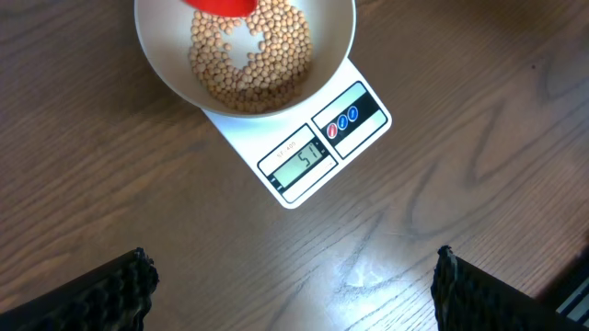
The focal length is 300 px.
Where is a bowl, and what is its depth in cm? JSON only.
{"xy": [164, 17], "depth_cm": 24.8}
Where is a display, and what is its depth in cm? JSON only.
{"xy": [307, 156], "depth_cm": 31.1}
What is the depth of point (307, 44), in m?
0.290
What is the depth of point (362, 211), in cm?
32.9
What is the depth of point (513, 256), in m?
0.341
